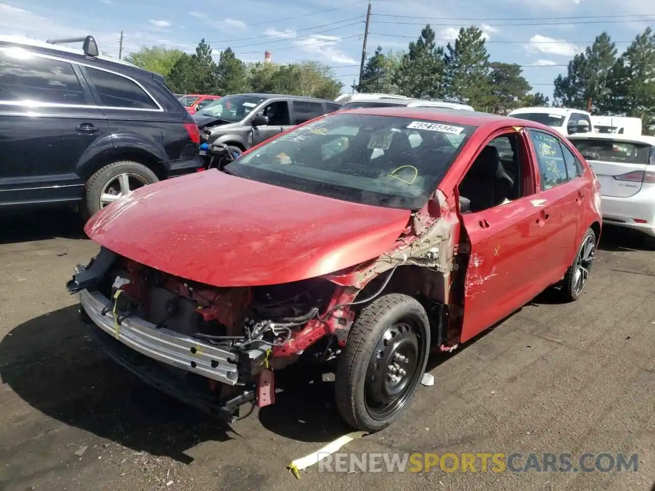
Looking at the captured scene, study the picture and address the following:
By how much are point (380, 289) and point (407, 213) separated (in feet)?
1.52

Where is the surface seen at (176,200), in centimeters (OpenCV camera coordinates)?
(-90, -27, 321)

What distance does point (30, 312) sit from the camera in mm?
4078

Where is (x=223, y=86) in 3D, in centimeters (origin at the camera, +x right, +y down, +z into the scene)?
(-1132, -1727, 5881)

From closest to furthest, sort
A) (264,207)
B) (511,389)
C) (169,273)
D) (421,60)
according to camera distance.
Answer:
(169,273)
(264,207)
(511,389)
(421,60)

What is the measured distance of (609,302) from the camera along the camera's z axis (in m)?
5.43

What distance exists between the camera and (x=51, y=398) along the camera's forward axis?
3041 millimetres

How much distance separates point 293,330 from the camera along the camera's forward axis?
8.16 ft

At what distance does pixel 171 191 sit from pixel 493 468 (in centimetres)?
245

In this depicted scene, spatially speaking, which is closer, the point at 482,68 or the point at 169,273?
the point at 169,273

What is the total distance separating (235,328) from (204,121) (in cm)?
809

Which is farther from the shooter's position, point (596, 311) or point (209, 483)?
point (596, 311)

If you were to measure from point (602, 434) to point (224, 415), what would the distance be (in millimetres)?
2206

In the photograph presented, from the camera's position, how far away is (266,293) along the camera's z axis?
8.70ft

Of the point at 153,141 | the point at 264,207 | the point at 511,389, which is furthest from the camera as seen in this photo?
the point at 153,141

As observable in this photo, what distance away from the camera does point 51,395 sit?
307 cm

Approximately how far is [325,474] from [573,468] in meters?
1.31

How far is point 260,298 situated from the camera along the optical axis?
2617 mm

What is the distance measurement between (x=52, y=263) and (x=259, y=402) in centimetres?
360

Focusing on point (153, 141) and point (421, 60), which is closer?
point (153, 141)

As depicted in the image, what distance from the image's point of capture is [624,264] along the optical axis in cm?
688

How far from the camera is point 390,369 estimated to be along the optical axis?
2.93m

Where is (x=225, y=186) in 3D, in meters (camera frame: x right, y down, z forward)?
(-0.65, -0.38, 3.46)
